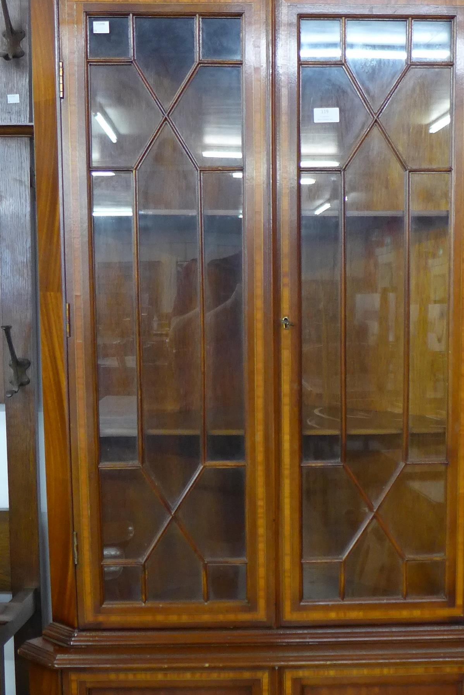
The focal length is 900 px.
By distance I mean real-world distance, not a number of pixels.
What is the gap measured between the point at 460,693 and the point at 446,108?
1101 mm

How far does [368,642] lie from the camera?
1.66 metres

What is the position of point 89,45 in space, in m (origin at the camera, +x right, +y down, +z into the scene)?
(-0.25, -0.52, 1.68)

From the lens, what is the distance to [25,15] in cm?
219

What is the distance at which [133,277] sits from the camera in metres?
1.70

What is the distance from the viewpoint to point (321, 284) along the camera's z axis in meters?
1.69

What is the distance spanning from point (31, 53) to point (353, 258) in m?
0.74

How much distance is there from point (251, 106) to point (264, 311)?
0.36 m

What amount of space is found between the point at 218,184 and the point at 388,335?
1.36 feet

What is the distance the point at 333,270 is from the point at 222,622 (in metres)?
0.69

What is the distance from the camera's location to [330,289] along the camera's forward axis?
1687mm

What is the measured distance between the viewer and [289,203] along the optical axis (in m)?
1.66

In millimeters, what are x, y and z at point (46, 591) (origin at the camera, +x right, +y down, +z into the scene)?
(-486, 640, 2344)

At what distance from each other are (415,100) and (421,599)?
93 cm

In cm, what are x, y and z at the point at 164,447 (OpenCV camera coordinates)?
(-13, 19, 169)

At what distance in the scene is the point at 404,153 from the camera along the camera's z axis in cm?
168

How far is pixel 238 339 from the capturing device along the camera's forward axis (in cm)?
169

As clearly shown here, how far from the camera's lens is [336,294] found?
1.69 m
